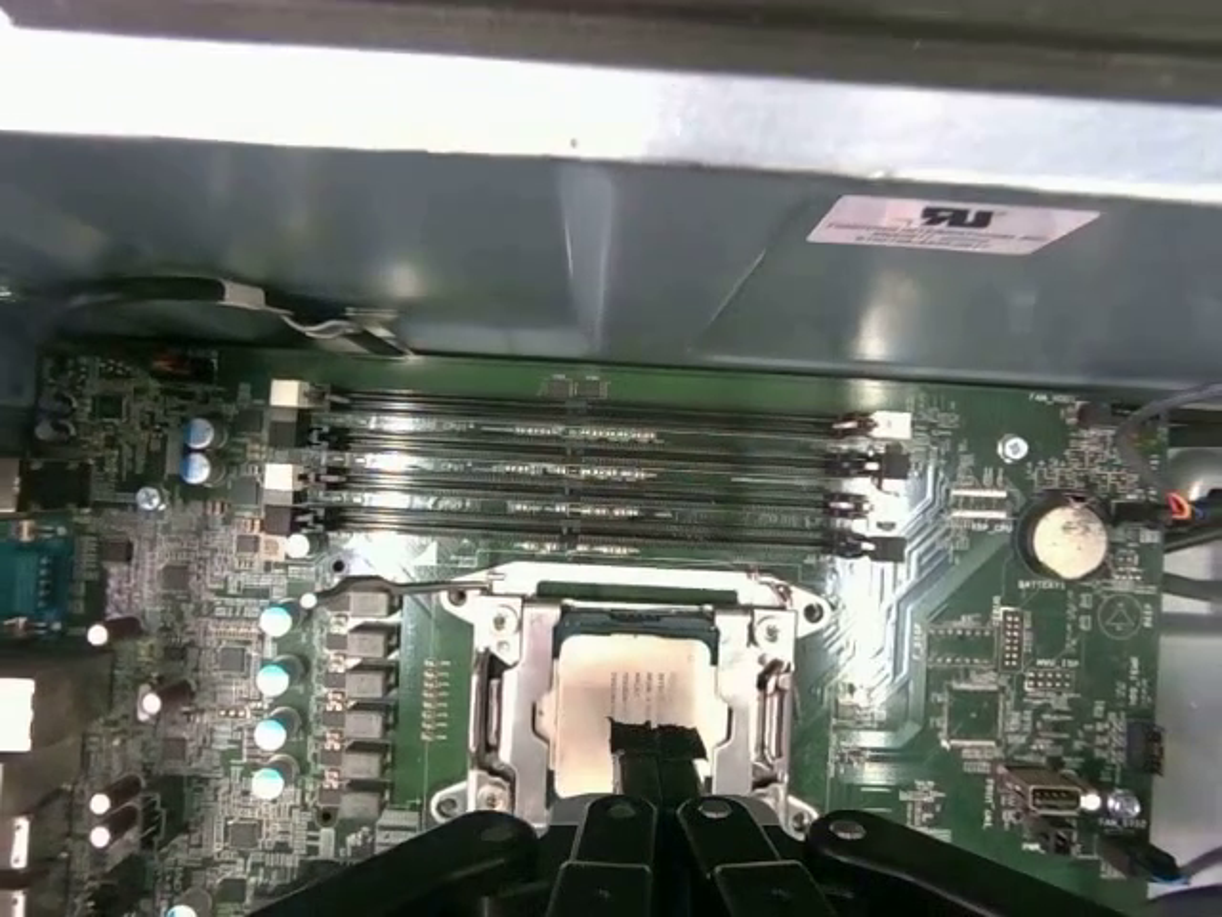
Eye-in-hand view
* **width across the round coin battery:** 2.4 cm
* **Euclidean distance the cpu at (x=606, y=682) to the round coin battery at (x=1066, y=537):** 12.8 cm
